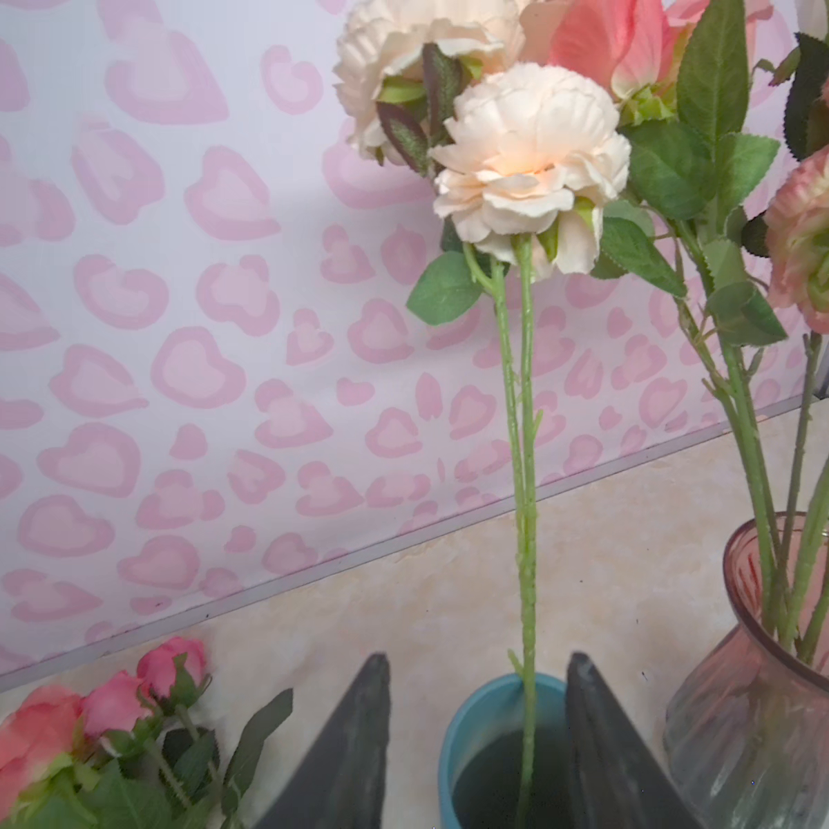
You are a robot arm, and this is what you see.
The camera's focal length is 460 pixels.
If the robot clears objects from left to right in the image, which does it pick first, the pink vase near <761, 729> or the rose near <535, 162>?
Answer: the rose
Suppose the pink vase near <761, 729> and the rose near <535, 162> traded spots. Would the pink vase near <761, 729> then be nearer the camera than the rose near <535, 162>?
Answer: yes
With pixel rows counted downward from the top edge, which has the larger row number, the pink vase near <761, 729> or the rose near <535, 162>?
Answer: the pink vase
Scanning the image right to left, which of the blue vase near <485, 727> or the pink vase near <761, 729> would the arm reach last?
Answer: the blue vase
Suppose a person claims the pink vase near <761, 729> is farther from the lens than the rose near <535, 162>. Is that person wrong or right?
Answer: right
